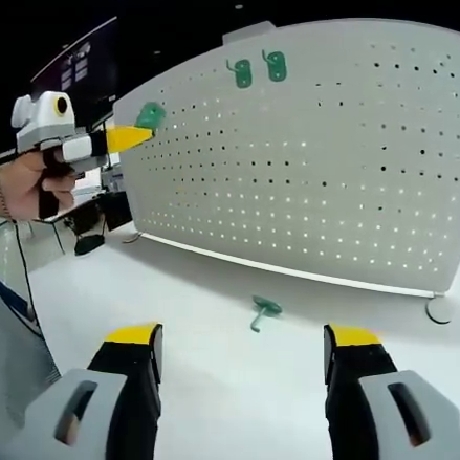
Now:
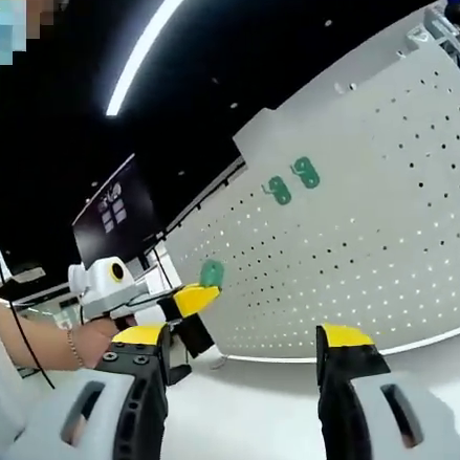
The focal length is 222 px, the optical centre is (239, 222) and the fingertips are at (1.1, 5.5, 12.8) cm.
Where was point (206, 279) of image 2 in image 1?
[143, 118]
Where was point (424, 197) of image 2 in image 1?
[381, 160]
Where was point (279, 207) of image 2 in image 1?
[236, 89]
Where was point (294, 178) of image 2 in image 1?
[262, 66]
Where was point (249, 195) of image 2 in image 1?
[212, 70]
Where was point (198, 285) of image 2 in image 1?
[133, 125]
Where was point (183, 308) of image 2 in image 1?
[112, 144]
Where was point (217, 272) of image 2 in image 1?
[156, 116]
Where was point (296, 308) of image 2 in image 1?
[219, 208]
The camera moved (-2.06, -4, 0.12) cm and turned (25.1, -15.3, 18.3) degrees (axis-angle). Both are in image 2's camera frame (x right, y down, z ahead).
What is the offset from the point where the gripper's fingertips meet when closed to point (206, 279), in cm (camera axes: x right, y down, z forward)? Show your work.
In image 1: (143, 118)
Lens distortion: too large to triangulate
Estimated depth ≈ 23.6 cm
Right of the camera ≈ -3.6 cm
Down from the camera ≈ 6.2 cm
From the fingertips = (right, down, depth) - fingertips = (-3.6, 6.2, 23.6) - (1.1, 5.5, 12.8) = (-4.7, 0.7, 10.8) cm
If I closed now, would that point be between the fingertips? no
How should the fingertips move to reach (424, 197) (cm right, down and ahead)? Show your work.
In image 1: (381, 160)
Lens distortion: too large to triangulate
Estimated depth ≈ 19.4 cm
Right of the camera ≈ 22.0 cm
Down from the camera ≈ -3.0 cm
From the fingertips = (right, down, depth) - fingertips = (22.0, -3.0, 19.4) - (1.1, 5.5, 12.8) = (20.9, -8.5, 6.6) cm
If I closed now, would that point be between the fingertips? no
